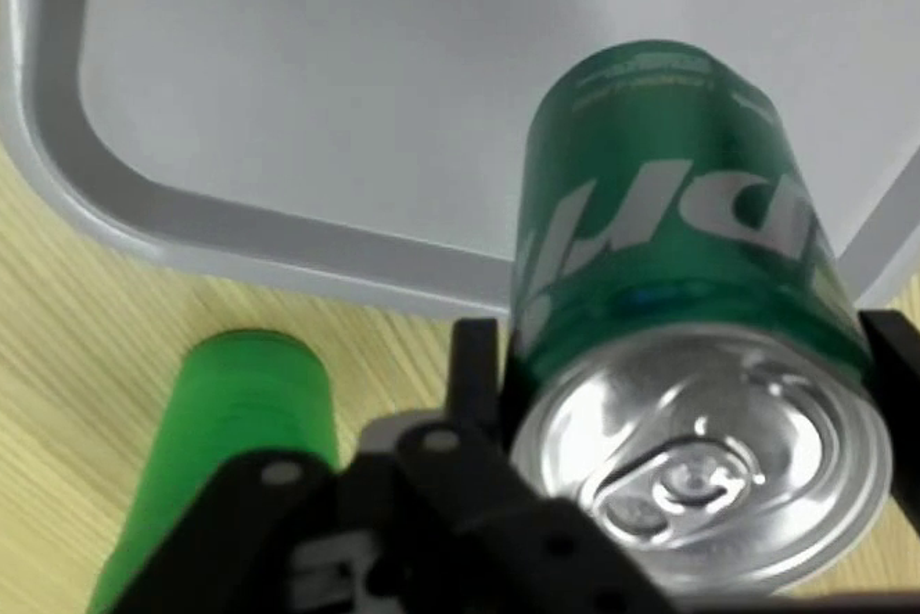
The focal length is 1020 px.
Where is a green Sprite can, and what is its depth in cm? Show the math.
Position in the image: (701, 428)
Endpoints: (511, 318), (856, 318)
Apparent span = 856 - 511 = 345 px
True span: about 5.1 cm
Distance from the camera = focal length * true span / apparent span = 1020 * 5.1 / 345 = 15.1 cm
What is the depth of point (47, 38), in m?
0.28
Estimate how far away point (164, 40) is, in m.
0.29
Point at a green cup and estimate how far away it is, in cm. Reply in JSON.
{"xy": [252, 404], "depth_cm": 33.0}
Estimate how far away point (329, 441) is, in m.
0.34
